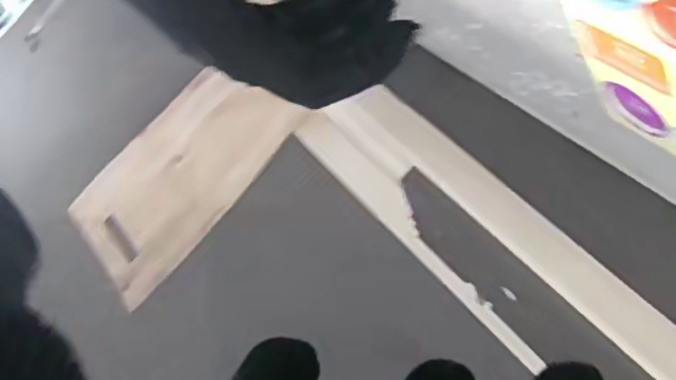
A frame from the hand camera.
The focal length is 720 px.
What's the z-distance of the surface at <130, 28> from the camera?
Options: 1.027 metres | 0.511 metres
1.027 metres
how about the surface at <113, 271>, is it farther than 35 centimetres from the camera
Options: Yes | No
Yes
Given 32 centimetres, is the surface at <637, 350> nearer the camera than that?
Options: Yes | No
No
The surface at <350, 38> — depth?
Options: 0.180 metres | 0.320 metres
0.320 metres
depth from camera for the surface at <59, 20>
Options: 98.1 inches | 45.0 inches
45.0 inches
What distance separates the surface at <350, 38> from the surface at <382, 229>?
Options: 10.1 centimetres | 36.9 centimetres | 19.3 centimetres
36.9 centimetres
